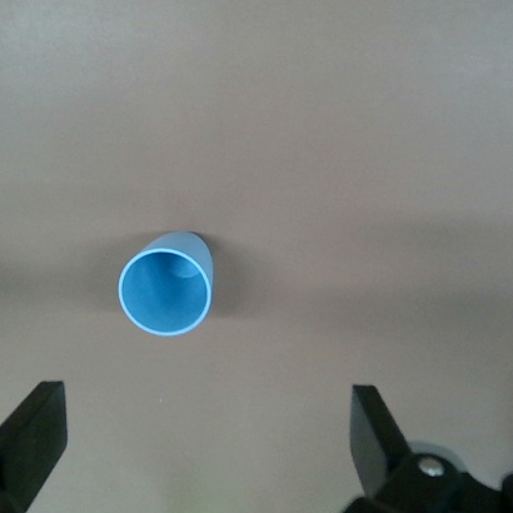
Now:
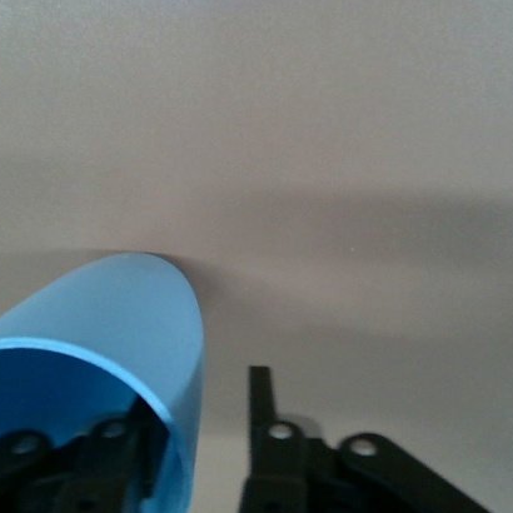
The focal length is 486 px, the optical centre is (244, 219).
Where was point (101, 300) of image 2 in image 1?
[177, 242]
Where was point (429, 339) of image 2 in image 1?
[317, 265]
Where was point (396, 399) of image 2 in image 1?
[304, 295]
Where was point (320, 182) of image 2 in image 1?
[262, 195]
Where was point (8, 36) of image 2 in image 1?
[128, 140]
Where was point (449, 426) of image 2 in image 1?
[331, 308]
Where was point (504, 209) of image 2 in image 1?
[343, 204]
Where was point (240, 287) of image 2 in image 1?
[229, 244]
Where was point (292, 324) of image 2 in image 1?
[254, 260]
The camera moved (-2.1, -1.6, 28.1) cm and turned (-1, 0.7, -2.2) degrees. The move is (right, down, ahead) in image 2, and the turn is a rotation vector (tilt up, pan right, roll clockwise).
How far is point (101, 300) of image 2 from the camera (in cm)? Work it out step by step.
Match in image 1: (177, 242)
Lens distortion: small
Without the rotation = (177, 242) rotated by (1, -0.7, 2.2) degrees = (170, 231)
Shift in x = 170 − 101 = 69 px
Pixels from centre = 170 − 244 = -74 px
Depth = (focal length × move right − pixels from centre × move ahead) ÷ shift = (486 × (-2.1) − (-74) × 28.1) ÷ 69 = (-1020.6 − (-2079.4)) ÷ 69 = 1058.8 ÷ 69 = 15.3 cm
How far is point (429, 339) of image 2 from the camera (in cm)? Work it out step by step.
Match in image 1: (317, 265)
Lens distortion: small
Without the rotation = (317, 265) rotated by (1, -0.7, 2.2) degrees = (309, 259)
Shift in x = 309 − 429 = -120 px
Pixels from centre = 309 − 244 = 65 px
Depth = (focal length × move right − pixels from centre × move ahead) ÷ shift = (486 × (-2.1) − 65 × 28.1) ÷ (-120) = (-1020.6 − 1826.5) ÷ (-120) = -2847.1 ÷ (-120) = 23.7 cm
